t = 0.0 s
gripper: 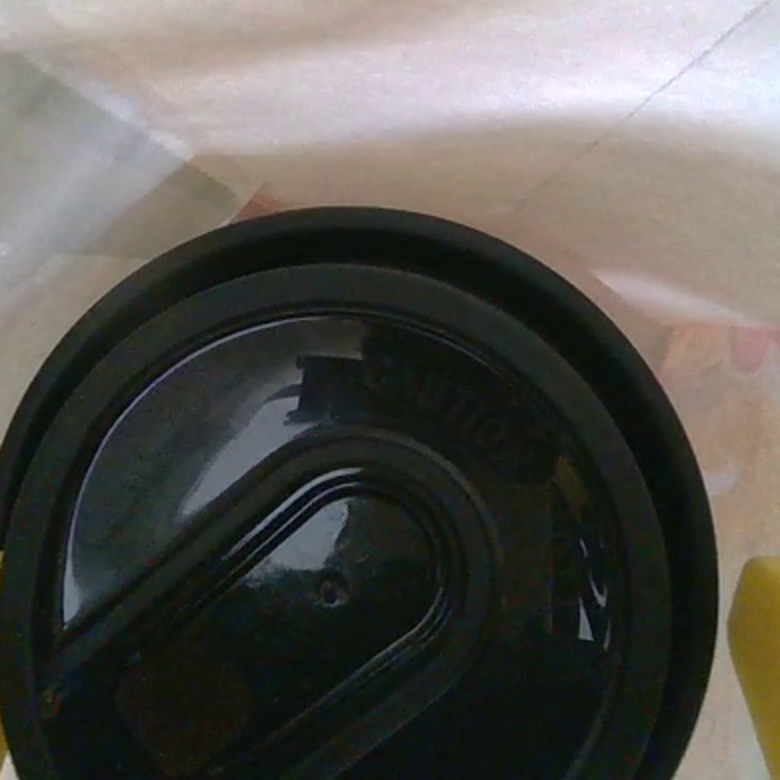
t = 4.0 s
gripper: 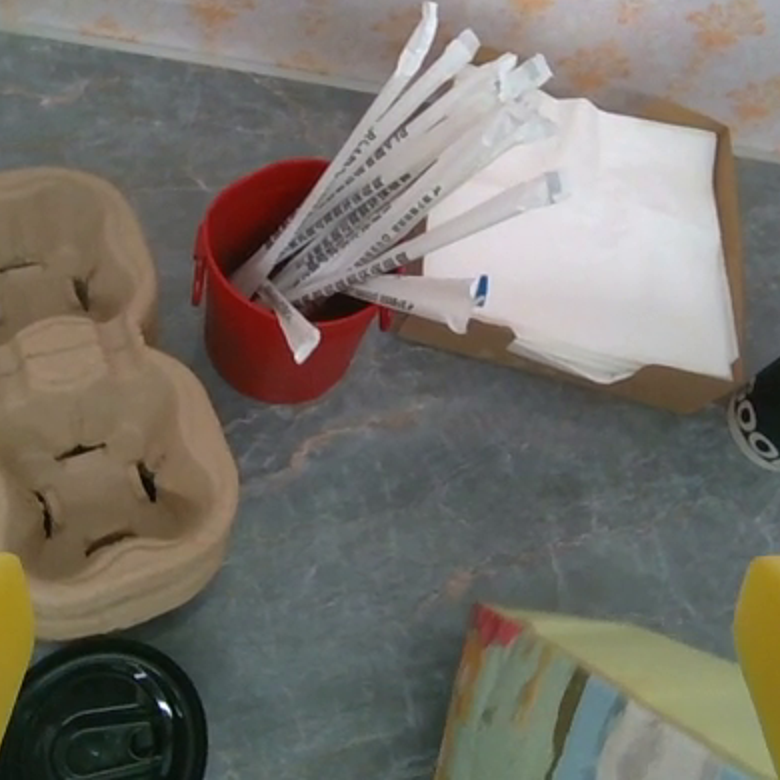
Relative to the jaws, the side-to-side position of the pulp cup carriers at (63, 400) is 5.4 in to the left.
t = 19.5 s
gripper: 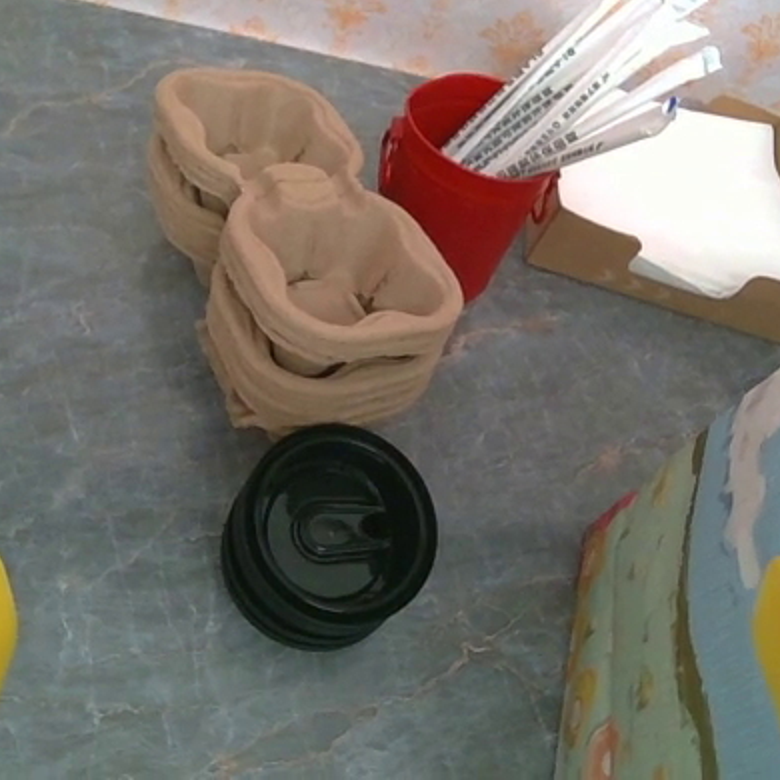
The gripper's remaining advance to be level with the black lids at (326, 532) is 8.1 in.
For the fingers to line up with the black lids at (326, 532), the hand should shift 1.0 in to the left.
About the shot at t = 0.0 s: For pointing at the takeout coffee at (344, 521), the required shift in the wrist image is up.
